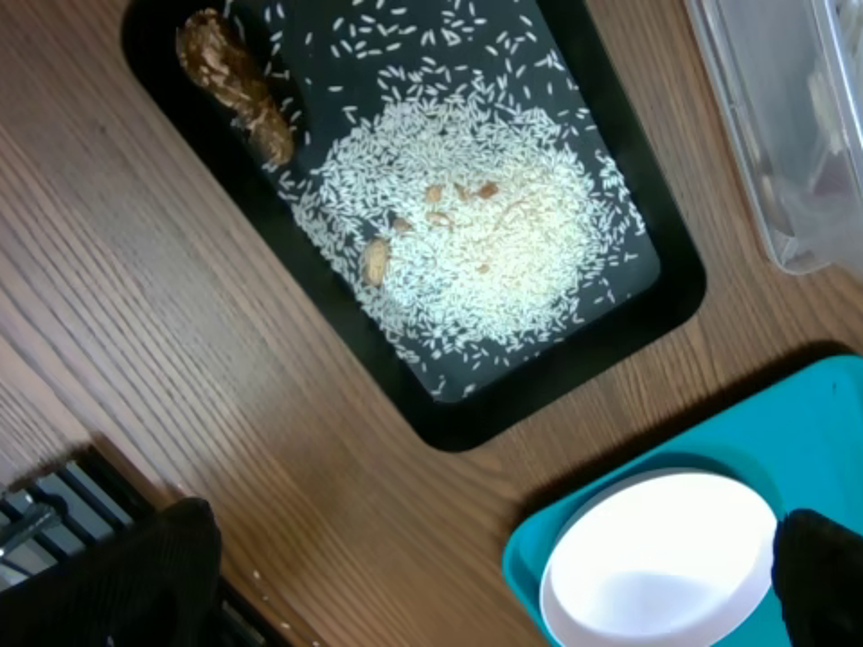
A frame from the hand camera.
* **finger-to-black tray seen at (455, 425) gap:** 272 millimetres
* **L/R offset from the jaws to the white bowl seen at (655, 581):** 120 millimetres right
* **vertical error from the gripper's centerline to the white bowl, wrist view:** 309 millimetres down
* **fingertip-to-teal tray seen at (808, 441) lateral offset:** 228 millimetres right
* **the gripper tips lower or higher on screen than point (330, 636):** higher
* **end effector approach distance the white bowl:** 251 millimetres
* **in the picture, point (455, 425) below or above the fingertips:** above
